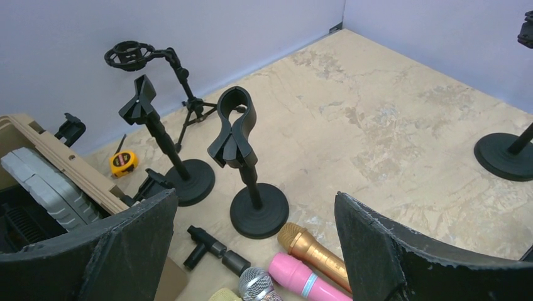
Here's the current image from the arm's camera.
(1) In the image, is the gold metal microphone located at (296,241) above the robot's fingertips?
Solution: No.
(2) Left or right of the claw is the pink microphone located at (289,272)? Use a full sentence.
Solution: Measured against the claw, the pink microphone located at (289,272) lies right.
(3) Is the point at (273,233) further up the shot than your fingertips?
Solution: No.
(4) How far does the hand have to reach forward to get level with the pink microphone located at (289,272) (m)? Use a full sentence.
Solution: The forward distance from the fingertips along the gripper's pointing direction to the pink microphone located at (289,272) is 0.050 m.
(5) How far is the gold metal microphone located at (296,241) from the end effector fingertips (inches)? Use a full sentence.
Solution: Right now, the gold metal microphone located at (296,241) is 11.6 in from the gripper tips.
